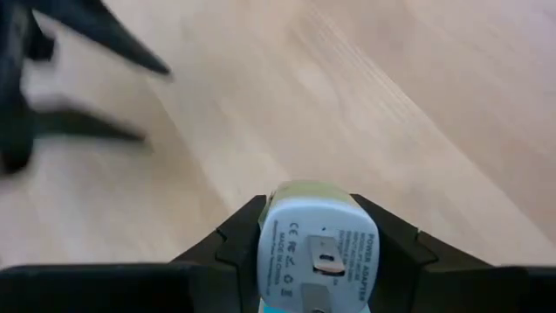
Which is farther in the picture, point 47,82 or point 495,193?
point 47,82

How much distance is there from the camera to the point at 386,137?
0.582 ft

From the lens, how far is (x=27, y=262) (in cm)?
22.8

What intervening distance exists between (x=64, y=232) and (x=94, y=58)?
0.496 ft

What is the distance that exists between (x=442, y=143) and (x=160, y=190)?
19.4 cm

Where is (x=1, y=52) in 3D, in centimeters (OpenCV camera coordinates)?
(-13.7, -5.2, 14.0)

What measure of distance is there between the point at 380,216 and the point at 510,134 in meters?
0.133

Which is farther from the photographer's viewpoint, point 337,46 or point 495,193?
point 337,46

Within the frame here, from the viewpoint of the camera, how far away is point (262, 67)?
20.9 cm

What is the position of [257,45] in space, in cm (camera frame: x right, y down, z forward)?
(-1.6, -8.4, 21.3)

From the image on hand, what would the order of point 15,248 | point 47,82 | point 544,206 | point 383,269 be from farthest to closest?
point 47,82
point 15,248
point 544,206
point 383,269

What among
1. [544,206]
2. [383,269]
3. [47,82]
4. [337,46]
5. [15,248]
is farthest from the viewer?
[47,82]

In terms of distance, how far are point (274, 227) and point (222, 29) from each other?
19.9 centimetres

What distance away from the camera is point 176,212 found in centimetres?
20.4

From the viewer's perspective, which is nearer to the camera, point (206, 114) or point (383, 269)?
point (383, 269)

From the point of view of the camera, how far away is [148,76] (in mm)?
233

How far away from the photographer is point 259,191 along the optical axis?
0.191m

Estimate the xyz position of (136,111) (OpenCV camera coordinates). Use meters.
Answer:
(-0.115, -0.037, 0.230)

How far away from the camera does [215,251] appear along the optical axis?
2.46 inches

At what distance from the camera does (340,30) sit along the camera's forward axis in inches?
7.83

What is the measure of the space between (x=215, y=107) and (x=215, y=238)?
6.16 inches

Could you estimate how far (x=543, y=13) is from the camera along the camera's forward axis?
168 millimetres

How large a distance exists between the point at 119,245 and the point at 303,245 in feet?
0.638
